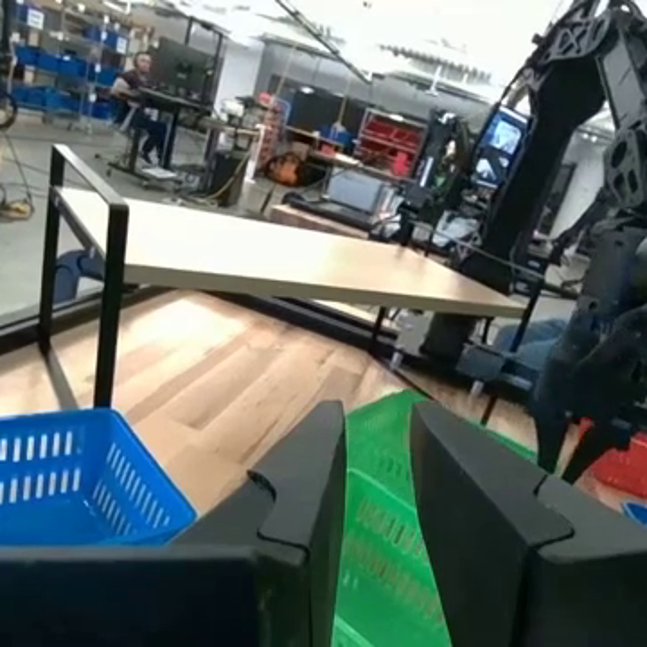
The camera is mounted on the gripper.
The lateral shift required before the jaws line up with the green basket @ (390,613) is 2.3 cm to the right.
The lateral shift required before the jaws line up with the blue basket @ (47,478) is 17.7 cm to the left.
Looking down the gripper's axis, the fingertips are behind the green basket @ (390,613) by 16.5 cm.
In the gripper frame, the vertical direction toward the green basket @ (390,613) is down.
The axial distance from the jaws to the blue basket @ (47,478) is 19.0 cm.
